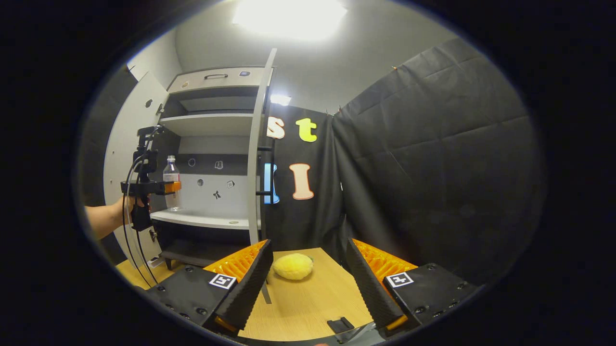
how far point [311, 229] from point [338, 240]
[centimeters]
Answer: My estimate is 24.3 centimetres.
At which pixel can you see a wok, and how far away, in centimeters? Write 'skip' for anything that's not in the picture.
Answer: skip
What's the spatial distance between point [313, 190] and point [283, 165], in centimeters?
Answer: Straight line: 31.6 centimetres.
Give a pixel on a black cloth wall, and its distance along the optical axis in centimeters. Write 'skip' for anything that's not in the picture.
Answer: [433, 168], 49.1 centimetres
